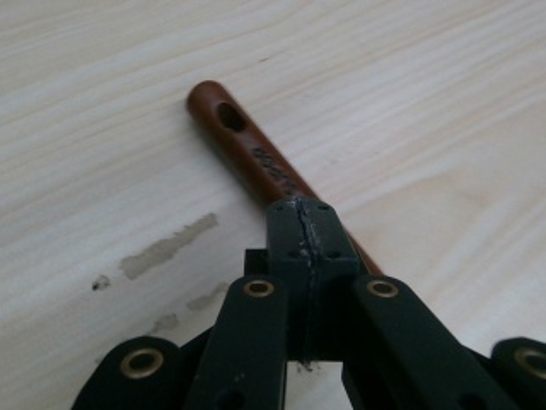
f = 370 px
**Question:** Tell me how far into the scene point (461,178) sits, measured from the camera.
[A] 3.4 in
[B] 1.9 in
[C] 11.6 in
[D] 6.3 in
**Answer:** D

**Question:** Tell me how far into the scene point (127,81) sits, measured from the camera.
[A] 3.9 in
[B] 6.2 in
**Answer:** B

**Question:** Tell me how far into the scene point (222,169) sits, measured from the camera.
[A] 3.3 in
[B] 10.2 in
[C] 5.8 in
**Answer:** C

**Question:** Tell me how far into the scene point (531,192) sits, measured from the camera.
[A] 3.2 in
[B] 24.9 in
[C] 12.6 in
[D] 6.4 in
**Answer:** D

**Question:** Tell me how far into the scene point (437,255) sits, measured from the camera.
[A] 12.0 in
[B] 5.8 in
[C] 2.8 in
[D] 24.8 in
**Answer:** B

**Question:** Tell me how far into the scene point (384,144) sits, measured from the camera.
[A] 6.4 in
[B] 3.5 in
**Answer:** A

